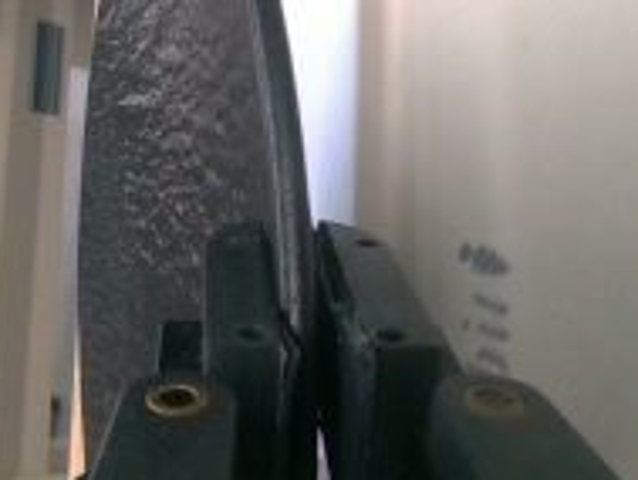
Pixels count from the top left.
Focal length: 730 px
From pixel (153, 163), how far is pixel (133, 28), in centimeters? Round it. 4 centimeters
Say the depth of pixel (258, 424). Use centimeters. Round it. 8 centimeters
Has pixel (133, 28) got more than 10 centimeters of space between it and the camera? yes
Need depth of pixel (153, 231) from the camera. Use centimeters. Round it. 19 centimeters
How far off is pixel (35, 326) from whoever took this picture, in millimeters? 1489 millimeters
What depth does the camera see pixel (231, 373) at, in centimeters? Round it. 8 centimeters
